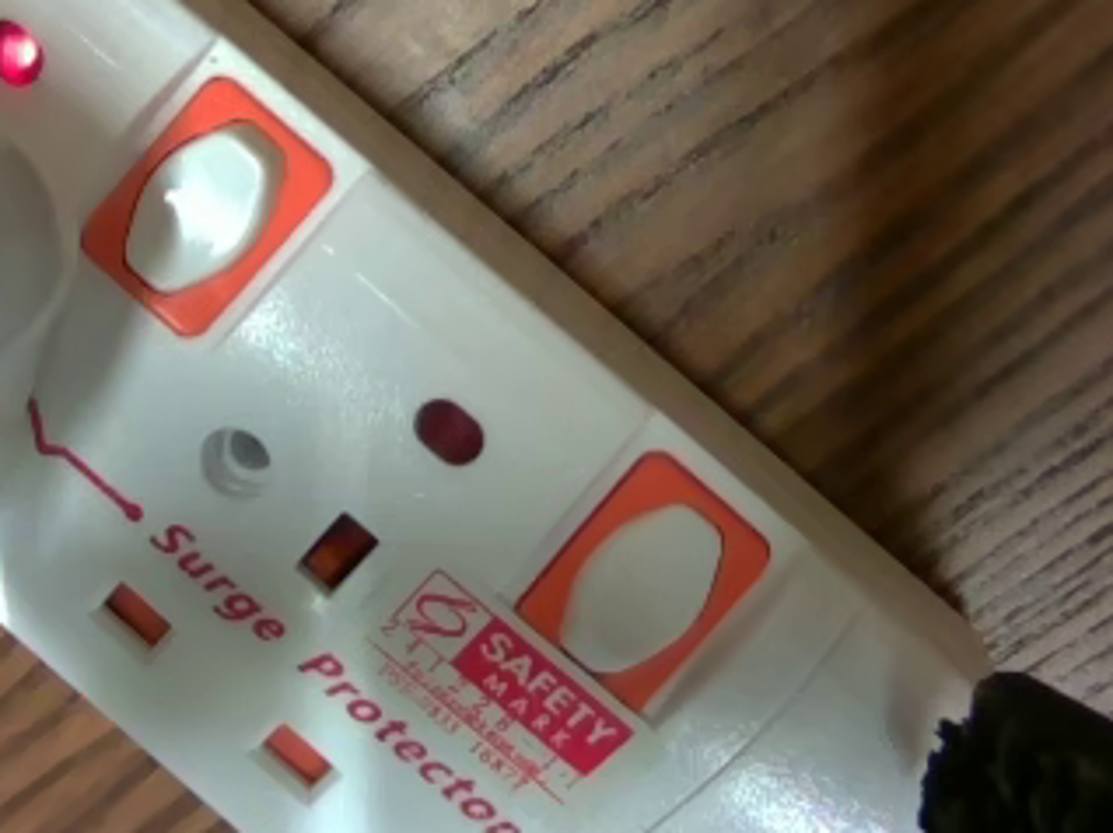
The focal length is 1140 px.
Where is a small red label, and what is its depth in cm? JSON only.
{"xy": [512, 670], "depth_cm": 10.9}
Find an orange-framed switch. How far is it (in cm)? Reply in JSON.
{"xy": [628, 600], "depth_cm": 10.6}
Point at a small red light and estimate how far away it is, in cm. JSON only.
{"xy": [8, 47], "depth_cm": 10.7}
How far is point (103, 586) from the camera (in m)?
0.117
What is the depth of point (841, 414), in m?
0.122
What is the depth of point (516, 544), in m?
0.107
